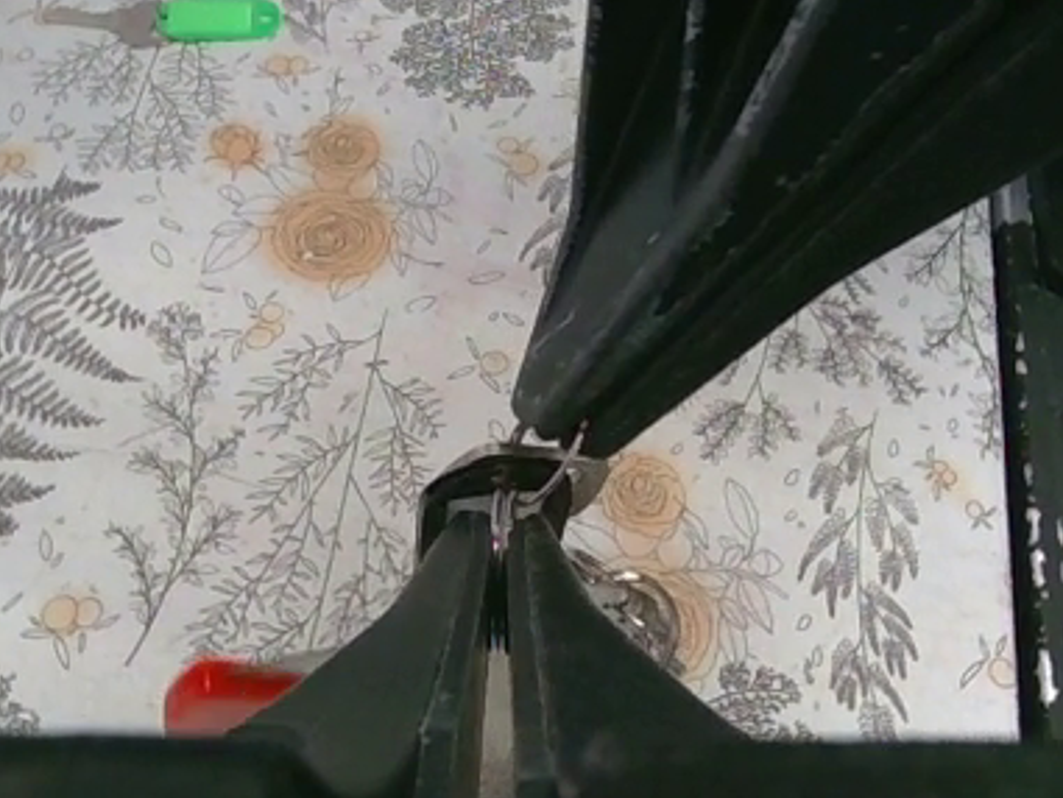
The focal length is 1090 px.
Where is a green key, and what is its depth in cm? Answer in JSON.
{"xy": [188, 18], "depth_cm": 42.5}
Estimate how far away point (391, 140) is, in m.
0.402
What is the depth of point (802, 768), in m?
0.034
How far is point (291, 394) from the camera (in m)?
0.341
